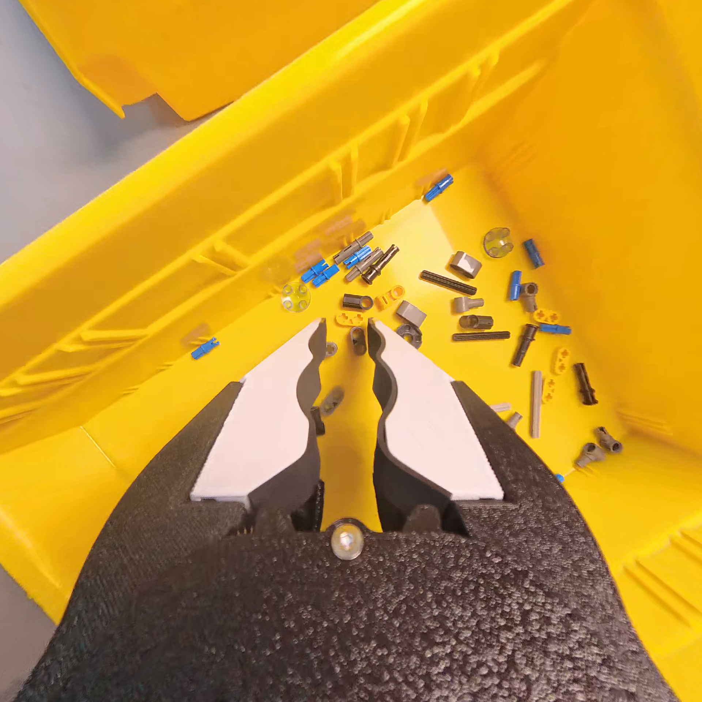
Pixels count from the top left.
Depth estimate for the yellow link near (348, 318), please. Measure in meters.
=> 0.156 meters
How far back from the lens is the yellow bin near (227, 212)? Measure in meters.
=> 0.076 meters
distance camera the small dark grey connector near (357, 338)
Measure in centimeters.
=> 15.5 centimeters
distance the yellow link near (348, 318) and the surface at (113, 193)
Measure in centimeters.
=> 10.9 centimeters
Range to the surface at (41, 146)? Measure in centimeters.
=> 14.6 centimeters
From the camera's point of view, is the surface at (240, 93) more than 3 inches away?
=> Yes
